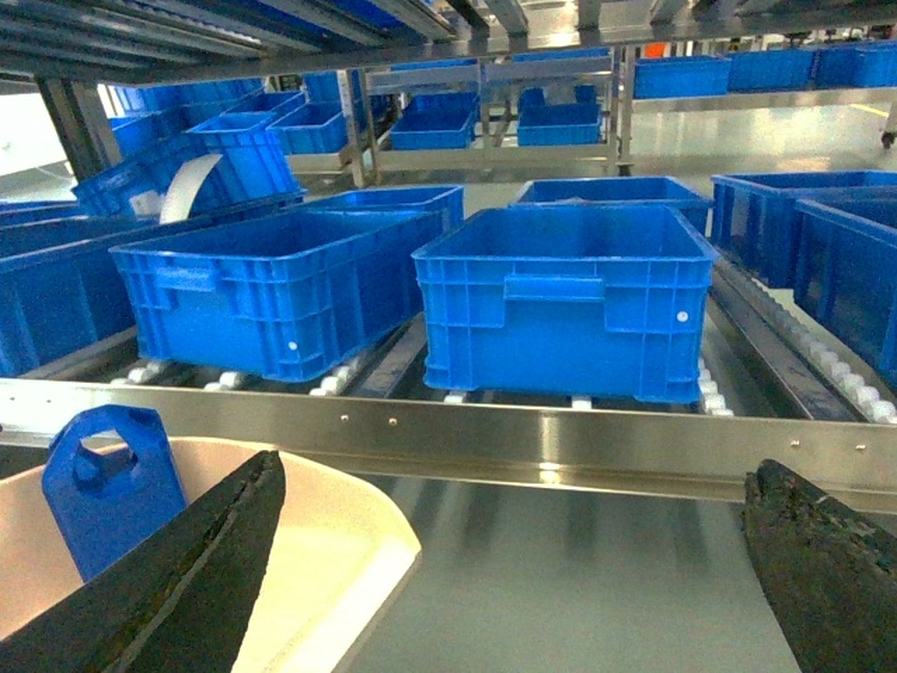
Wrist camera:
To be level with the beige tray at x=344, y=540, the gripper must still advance 11.2 cm.
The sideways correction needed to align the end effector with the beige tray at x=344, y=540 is 6.6 cm to the left.
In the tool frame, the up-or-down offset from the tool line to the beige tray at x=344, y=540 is 14.9 cm down.
